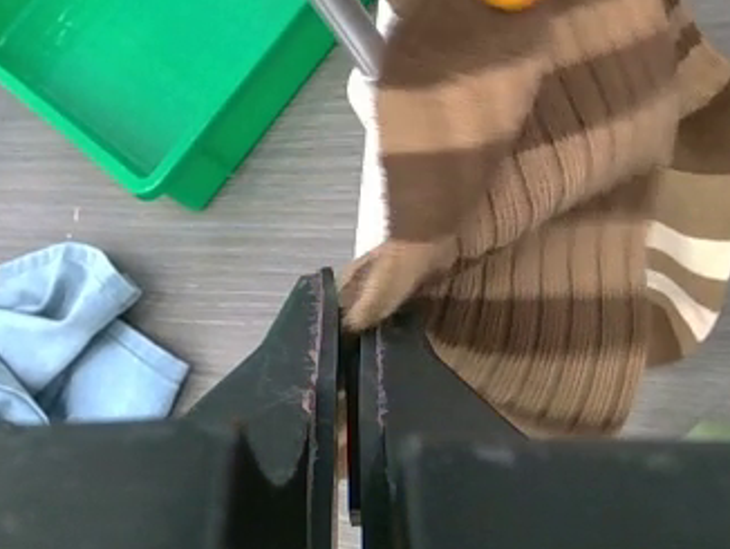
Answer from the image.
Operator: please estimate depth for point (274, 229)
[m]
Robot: About 0.574 metres from the camera.
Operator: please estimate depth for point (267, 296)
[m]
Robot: About 0.556 metres from the camera.
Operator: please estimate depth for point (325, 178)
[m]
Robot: About 0.573 metres from the camera.
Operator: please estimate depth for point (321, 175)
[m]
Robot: About 0.575 metres from the camera.
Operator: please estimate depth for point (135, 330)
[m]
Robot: About 0.567 metres from the camera.
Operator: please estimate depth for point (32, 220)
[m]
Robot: About 0.680 metres from the camera.
